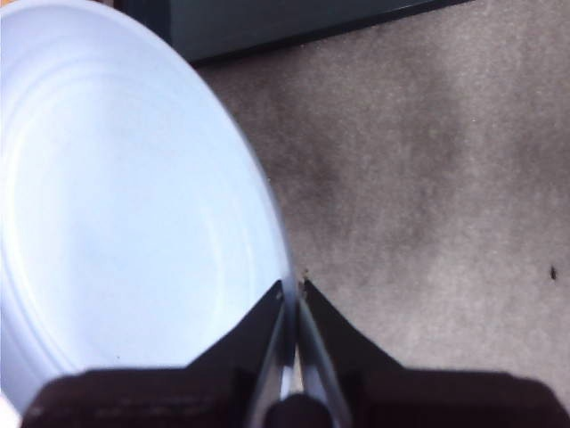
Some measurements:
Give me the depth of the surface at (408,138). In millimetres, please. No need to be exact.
203
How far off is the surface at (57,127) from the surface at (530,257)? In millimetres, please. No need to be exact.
211
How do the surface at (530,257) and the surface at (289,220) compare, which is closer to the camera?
surface at (530,257)
